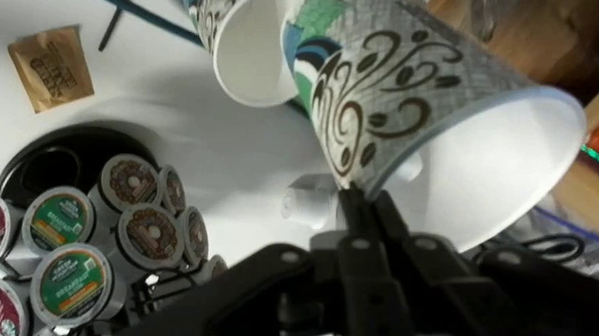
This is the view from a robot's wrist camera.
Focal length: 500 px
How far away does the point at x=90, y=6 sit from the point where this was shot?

37.4 cm

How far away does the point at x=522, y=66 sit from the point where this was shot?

38.1 cm

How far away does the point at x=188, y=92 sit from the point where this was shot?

46.0 cm

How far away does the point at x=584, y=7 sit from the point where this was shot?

37.3 cm

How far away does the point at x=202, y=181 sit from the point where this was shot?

53.3 cm

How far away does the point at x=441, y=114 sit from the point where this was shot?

15.0 cm

